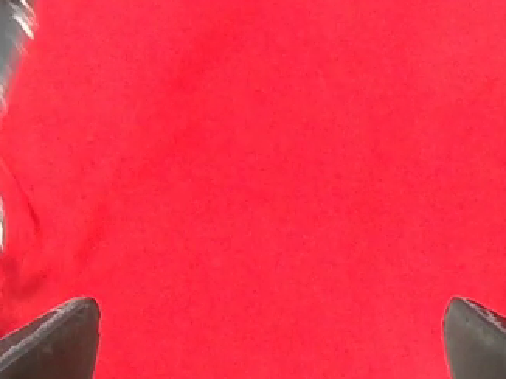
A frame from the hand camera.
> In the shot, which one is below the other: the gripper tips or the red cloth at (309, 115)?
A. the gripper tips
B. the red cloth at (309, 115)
A.
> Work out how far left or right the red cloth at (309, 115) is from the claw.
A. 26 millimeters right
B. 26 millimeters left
A.
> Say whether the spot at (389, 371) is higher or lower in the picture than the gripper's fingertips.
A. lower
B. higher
A.
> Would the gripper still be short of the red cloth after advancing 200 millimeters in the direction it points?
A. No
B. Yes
B.
